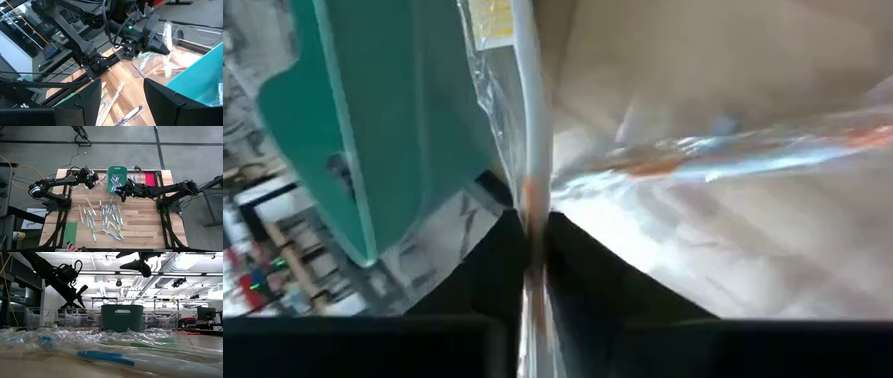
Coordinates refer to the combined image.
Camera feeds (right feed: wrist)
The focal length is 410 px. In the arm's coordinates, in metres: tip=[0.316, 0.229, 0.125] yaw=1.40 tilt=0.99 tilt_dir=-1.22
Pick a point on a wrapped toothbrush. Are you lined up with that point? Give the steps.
Wrapped toothbrush: pixel (530, 203)
Going straight down, the gripper lands at: (750, 96)
Error right in the image: about -0.002 m
Error up in the image: about 0.013 m (measured in the arm's xy plane; from this camera angle, the point appears below the landing spot)
Image right, in the arm's axes = (cos(yaw), sin(yaw)) = (cos(1.40), sin(1.40)) = (0.170, 0.985)
Image up, in the arm's axes = (-sin(yaw), cos(yaw)) = (-0.985, 0.170)
Move = error right * image right + error up * image up = -0.002 * (0.170, 0.985) + 0.013 * (-0.985, 0.170) = (-0.013, 0.000) m
New position = tip + move = (0.316, 0.229) + (-0.013, 0.000) = (0.303, 0.229) m
Distance to move = sqrt((-0.013)^2 + 0.000^2) = 0.013 m
Lined up (within 0.02 m)? 0.013 < 0.02, so yes
